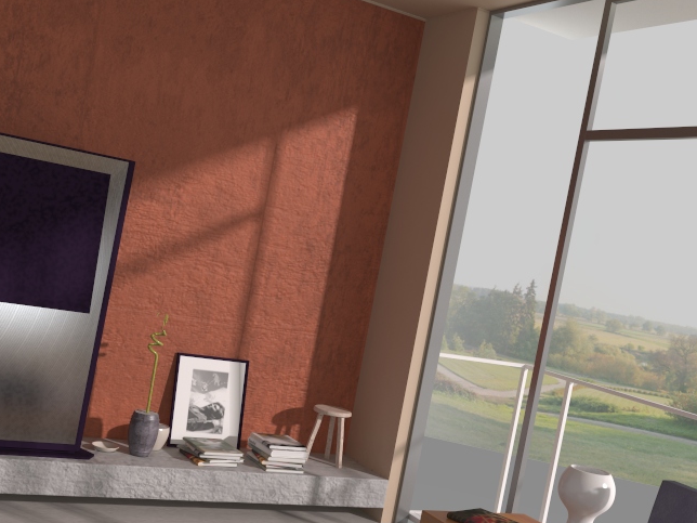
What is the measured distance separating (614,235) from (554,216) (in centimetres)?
141

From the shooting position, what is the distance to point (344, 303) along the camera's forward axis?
6.19m

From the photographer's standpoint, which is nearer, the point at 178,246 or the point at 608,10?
the point at 608,10

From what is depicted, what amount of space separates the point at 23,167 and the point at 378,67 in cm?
237

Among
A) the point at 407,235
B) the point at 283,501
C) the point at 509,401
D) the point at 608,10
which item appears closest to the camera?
the point at 608,10

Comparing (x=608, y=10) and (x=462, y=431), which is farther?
(x=462, y=431)

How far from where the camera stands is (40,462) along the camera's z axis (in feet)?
15.8

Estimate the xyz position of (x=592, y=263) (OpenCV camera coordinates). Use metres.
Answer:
(5.61, 0.05, 22.05)

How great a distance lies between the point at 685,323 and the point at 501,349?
13.6 feet

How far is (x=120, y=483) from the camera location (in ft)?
16.4

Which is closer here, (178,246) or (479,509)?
(479,509)

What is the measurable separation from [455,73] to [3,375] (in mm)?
3119

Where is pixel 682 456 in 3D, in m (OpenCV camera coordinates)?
(7.57, 4.41, 21.54)

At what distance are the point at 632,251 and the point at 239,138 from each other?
17.6 m

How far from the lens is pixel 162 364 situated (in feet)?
18.6

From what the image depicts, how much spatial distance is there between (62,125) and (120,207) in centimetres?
62

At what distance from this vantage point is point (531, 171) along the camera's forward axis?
22.4 metres

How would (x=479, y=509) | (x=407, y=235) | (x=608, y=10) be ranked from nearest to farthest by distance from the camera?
1. (x=479, y=509)
2. (x=608, y=10)
3. (x=407, y=235)

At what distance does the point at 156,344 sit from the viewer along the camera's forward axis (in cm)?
532

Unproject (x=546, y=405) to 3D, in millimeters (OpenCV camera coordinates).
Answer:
(4588, 3344, 22143)

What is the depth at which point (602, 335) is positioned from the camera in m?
22.0

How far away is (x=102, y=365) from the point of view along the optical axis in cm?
549

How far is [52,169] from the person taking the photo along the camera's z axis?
4884 mm
